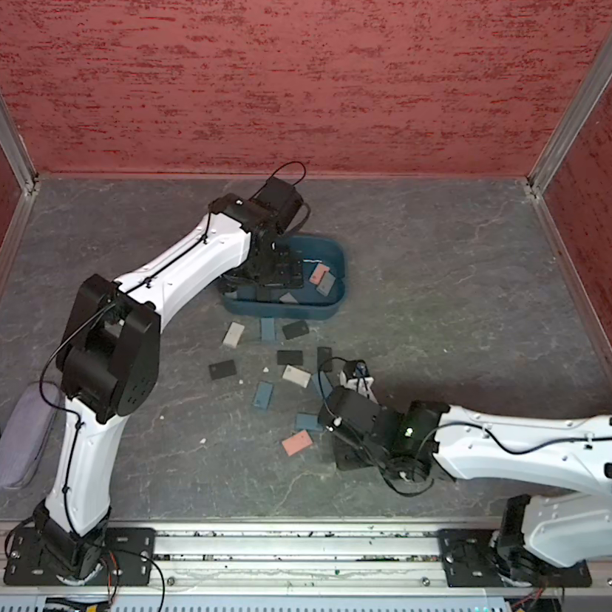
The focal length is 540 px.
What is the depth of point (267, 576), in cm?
74.4
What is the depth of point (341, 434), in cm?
67.3
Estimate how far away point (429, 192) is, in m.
1.215
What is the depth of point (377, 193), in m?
1.211
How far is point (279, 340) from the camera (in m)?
0.973
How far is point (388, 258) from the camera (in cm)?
109.6
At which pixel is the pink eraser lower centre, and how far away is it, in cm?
(298, 442), 85.6 cm
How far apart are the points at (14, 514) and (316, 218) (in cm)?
75.4
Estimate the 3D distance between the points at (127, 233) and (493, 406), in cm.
77.1
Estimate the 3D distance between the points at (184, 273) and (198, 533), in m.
0.446
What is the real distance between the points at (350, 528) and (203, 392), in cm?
30.7
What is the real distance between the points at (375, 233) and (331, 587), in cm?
64.4
